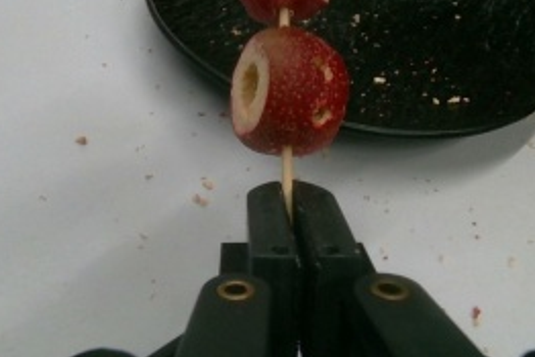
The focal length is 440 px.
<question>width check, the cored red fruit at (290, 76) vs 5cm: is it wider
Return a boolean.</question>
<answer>false</answer>
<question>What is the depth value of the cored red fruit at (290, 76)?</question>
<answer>~9.0cm</answer>
